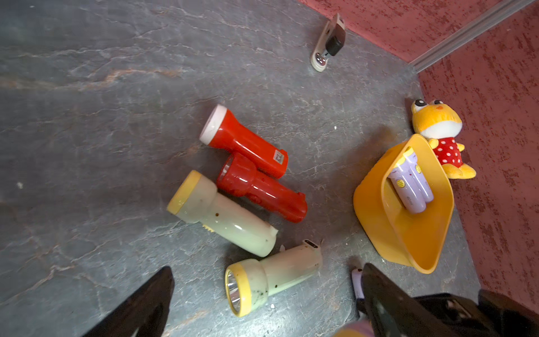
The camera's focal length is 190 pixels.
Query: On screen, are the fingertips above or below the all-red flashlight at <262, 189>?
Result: below
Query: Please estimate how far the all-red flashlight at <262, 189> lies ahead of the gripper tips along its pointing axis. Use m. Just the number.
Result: 0.128
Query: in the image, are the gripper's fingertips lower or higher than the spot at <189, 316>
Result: higher
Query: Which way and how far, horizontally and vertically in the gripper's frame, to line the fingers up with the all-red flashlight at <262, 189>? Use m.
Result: left: 0.005, down: 0.037
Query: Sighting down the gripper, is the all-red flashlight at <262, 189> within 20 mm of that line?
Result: no
